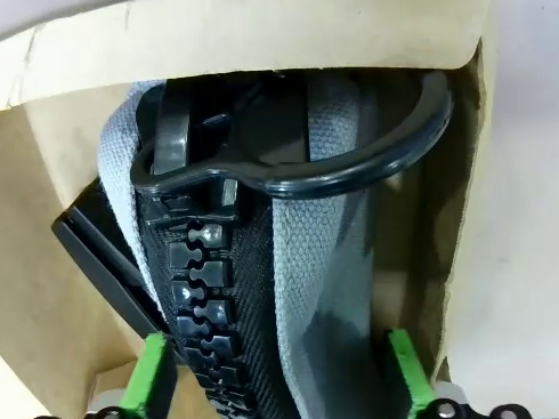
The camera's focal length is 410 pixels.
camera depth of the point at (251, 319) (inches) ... 3.5
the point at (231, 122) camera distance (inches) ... 3.3
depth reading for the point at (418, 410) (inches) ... 3.8
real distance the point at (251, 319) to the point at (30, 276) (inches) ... 6.0
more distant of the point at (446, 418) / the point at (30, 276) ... point at (30, 276)
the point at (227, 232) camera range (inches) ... 3.3
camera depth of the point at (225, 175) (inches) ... 2.9
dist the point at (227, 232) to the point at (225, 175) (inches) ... 0.5
